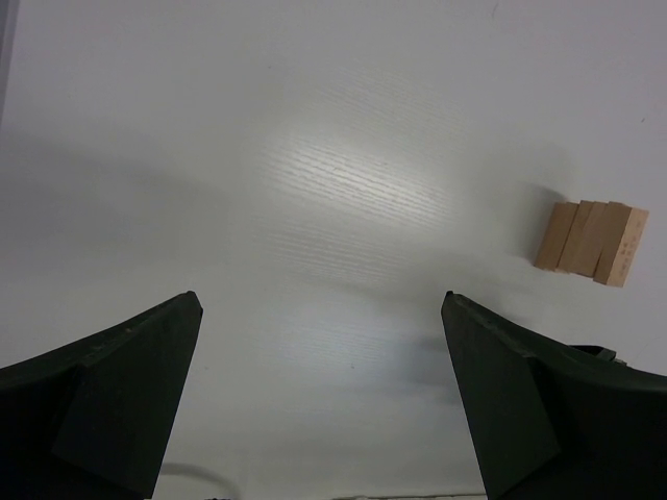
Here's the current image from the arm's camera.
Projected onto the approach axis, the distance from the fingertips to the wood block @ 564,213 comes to 22.4 cm.
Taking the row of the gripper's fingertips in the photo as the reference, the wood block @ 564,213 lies above it.
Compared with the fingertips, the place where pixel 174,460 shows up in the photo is lower.
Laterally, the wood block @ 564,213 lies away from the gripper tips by 25.0 cm to the right.
